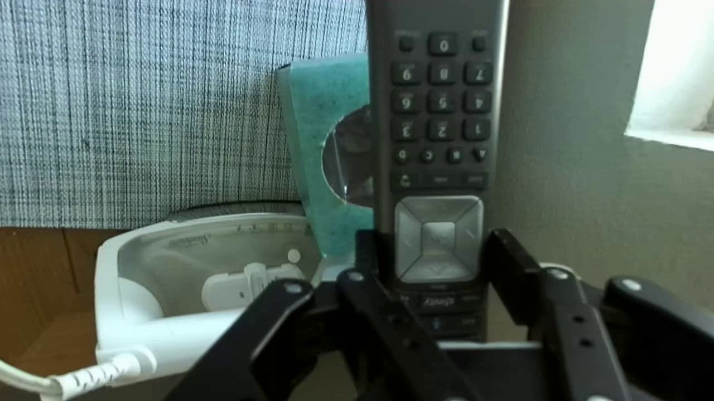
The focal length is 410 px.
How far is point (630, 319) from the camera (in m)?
0.114
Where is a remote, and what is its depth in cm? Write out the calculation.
Pixel: (437, 39)
Edges: (376, 169), (494, 169)
Apparent size = 494 - 376 = 118 px
Physical size ≈ 4.5 cm
Distance from the camera = focal length × physical size / apparent size = 410 × 4.5 / 118 = 15.6 cm
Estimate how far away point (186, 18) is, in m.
0.305
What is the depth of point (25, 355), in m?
0.347
